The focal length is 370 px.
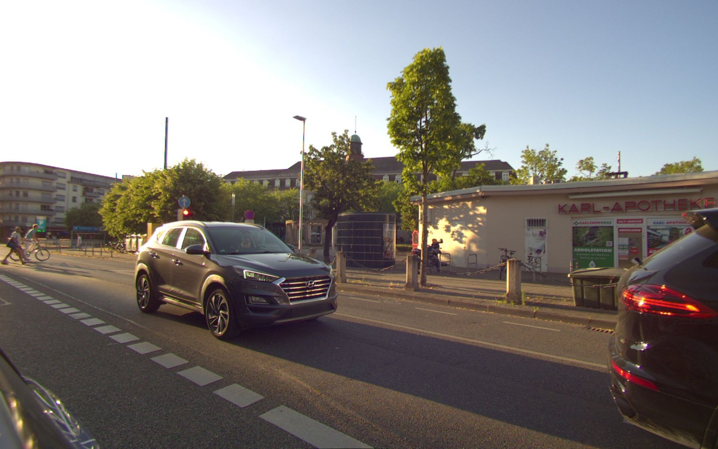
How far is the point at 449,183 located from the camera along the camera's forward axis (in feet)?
92.6

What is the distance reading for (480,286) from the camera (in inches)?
459

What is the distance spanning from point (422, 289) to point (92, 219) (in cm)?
7424

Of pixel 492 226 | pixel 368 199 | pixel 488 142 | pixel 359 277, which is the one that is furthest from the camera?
pixel 488 142

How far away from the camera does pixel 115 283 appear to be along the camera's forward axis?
1107 centimetres

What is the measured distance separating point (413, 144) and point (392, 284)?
4.37 metres

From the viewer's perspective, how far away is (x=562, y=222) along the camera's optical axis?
16984 millimetres

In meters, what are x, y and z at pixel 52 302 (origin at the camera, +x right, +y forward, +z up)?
(-6.37, 7.91, -1.63)

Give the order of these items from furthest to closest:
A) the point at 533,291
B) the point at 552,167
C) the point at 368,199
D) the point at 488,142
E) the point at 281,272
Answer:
1. the point at 552,167
2. the point at 488,142
3. the point at 368,199
4. the point at 533,291
5. the point at 281,272

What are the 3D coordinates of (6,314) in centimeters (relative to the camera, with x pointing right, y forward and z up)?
(-623, 669, -160)

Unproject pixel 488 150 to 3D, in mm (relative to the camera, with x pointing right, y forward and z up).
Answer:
(9339, 25717, 4899)

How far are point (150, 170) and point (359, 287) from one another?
28.8m

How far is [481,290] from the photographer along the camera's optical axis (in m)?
10.8

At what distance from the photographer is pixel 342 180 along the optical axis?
22.4 m

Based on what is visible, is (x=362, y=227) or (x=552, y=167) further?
(x=552, y=167)

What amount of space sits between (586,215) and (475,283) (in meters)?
7.74

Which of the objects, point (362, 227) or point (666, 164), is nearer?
point (362, 227)

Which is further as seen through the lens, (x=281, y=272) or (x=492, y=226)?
(x=492, y=226)

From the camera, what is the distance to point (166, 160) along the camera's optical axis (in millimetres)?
30385

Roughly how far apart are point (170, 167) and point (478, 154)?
83.5 feet

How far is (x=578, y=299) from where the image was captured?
931cm

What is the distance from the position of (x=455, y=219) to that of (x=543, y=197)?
4.51 metres

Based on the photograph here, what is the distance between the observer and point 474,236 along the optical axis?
19.0 meters
